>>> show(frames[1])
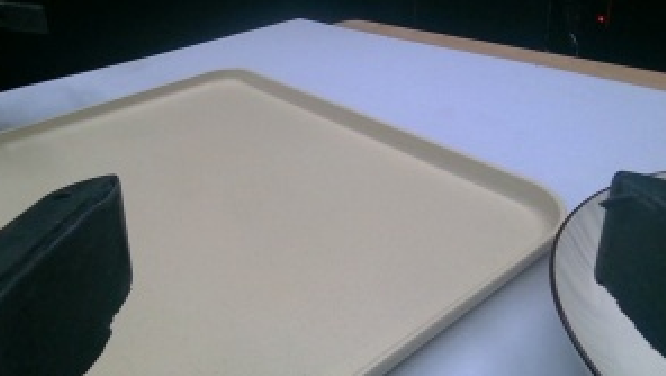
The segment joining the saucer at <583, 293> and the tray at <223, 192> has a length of 0.20 metres.
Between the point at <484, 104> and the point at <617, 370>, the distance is 0.26 metres.
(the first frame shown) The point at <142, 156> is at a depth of 0.36 metres.
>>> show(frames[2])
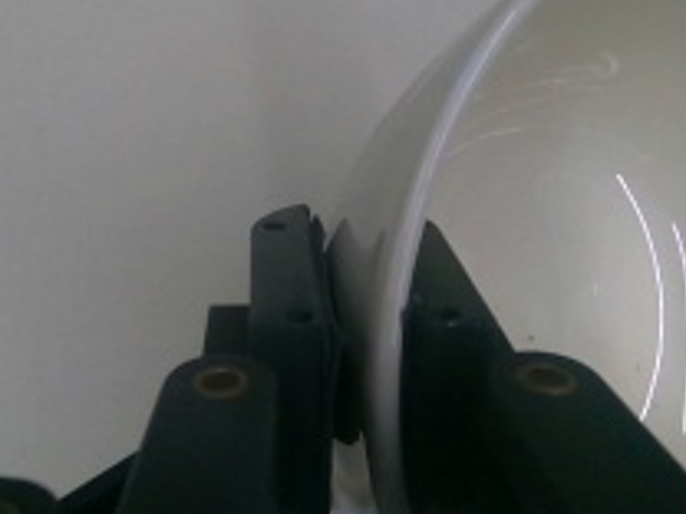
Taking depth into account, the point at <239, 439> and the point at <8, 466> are 0.17 metres apart.
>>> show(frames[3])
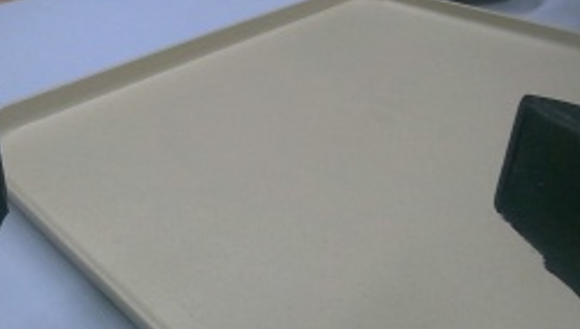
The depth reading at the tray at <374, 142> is 0.27 metres.
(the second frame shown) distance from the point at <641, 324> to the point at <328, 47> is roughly 0.13 metres
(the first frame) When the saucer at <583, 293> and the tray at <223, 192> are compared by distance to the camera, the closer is the saucer.
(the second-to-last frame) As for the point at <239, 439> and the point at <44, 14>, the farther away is the point at <44, 14>.
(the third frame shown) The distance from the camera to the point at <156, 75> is 0.31 metres.
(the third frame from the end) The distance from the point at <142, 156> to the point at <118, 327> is 0.18 metres.
